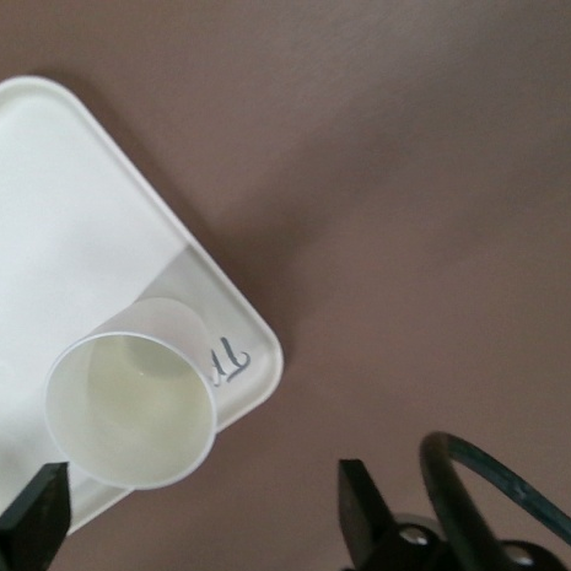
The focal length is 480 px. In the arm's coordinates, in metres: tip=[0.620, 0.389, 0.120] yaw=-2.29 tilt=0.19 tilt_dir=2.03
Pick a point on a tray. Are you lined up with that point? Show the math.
Tray: pixel (26, 232)
Going straight down, the gripper lands at: (216, 401)
Gap right in the picture ≈ -0.111 m
Gap up in the picture ≈ 0.063 m
Picture right, in the arm's axes = (cos(yaw), sin(yaw)) = (cos(-2.29), sin(-2.29)) = (-0.659, -0.752)
Picture up, in the arm's axes = (-sin(yaw), cos(yaw)) = (0.752, -0.659)
Move = gap right × picture right + gap up × picture up = -0.111 × (-0.659, -0.752) + 0.063 × (0.752, -0.659) = (0.121, 0.042) m
Goal = tip + move = (0.620, 0.389) + (0.121, 0.042) = (0.741, 0.431) m
Distance to move = √(0.121² + 0.042²) = 0.128 m
Lined up (within 0.02 m)? 0.128 ≥ 0.02, so no
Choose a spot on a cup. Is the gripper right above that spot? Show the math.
Cup: pixel (129, 408)
Going straight down, the gripper lands at: (216, 401)
Gap right in the picture ≈ -0.051 m
Gap up in the picture ≈ -0.028 m
Picture right, in the arm's axes = (cos(yaw), sin(yaw)) = (cos(-2.29), sin(-2.29)) = (-0.659, -0.752)
Picture up, in the arm's axes = (-sin(yaw), cos(yaw)) = (0.752, -0.659)
Move = gap right × picture right + gap up × picture up = -0.051 × (-0.659, -0.752) + (-0.028) × (0.752, -0.659) = (0.013, 0.057) m
Goal = tip + move = (0.620, 0.389) + (0.013, 0.057) = (0.633, 0.446) m
Distance to move = √(0.013² + 0.057²) = 0.058 m
Lined up (within 0.02 m)? 0.058 ≥ 0.02, so no
